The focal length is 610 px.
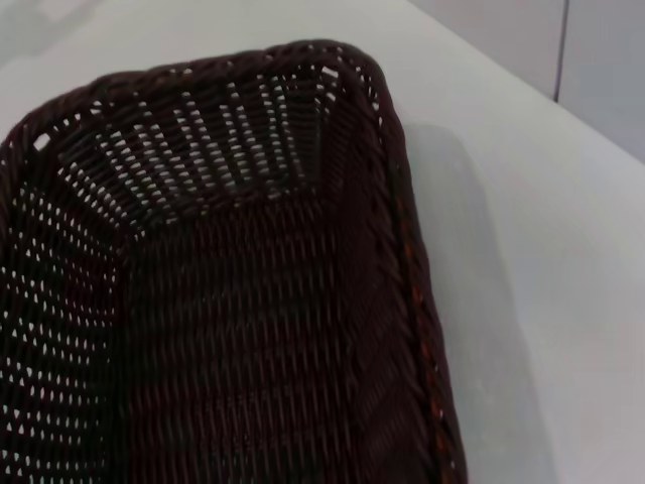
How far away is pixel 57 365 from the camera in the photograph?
31.9 cm

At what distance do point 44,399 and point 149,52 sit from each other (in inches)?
11.55

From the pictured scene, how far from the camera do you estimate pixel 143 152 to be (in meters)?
0.351

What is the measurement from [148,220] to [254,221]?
0.069m

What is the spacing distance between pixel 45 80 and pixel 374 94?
0.332 meters

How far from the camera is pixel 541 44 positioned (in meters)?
0.355

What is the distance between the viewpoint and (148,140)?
34.5 centimetres

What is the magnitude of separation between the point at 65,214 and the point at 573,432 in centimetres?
29.1

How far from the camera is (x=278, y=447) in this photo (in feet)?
1.021

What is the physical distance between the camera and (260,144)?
0.358m

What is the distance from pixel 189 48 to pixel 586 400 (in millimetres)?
373

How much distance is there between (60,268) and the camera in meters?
0.339

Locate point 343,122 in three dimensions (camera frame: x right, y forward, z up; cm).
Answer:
(0.7, 32.2, 6.4)

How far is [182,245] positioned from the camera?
385 mm

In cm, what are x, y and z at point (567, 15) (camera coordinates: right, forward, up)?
(12.4, 32.1, 11.9)

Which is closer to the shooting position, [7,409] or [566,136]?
[7,409]

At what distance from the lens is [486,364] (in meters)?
0.317

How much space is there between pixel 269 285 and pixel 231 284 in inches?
0.95

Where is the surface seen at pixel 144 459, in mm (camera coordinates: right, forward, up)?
(-95, 318, -111)

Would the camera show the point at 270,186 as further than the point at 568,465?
Yes
